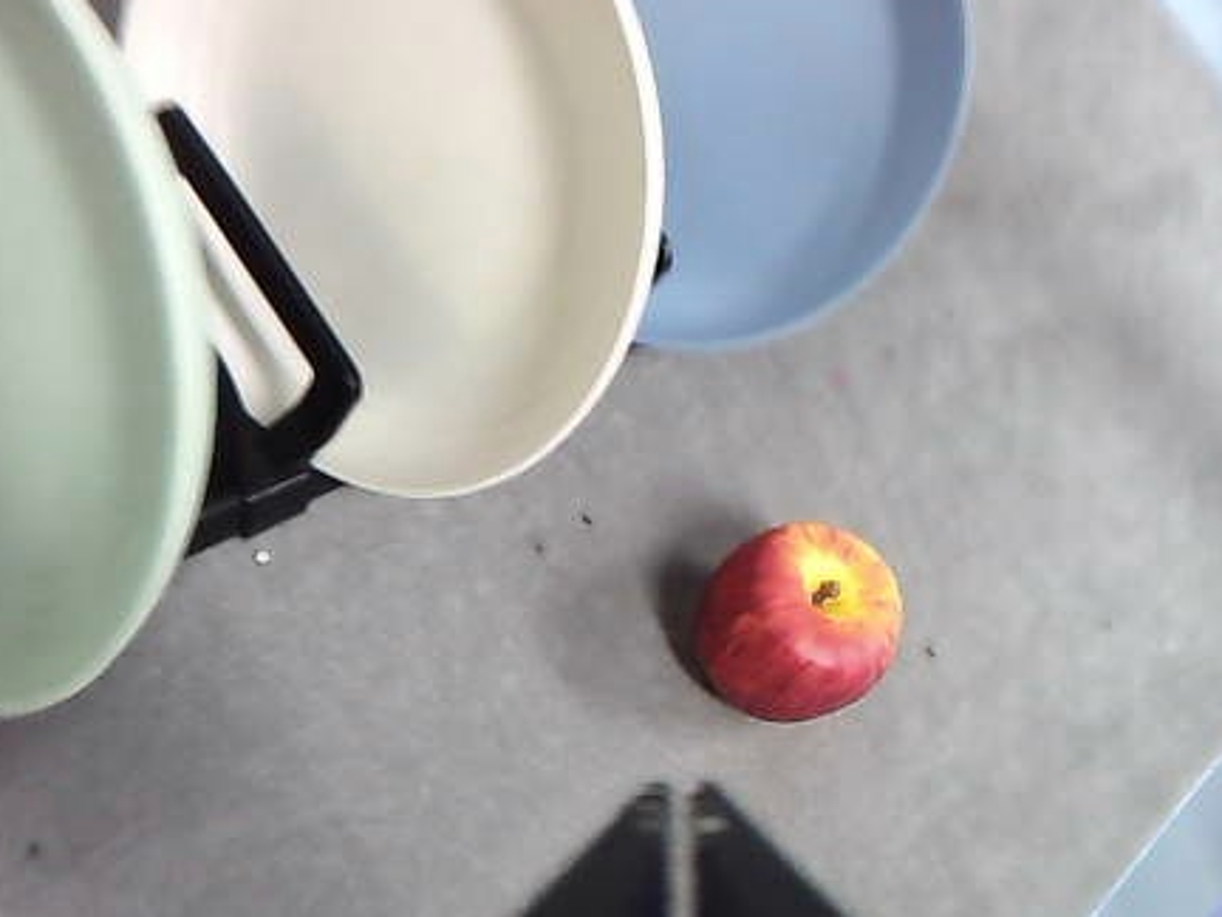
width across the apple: 8 cm
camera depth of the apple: 44 cm
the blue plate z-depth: 46 cm
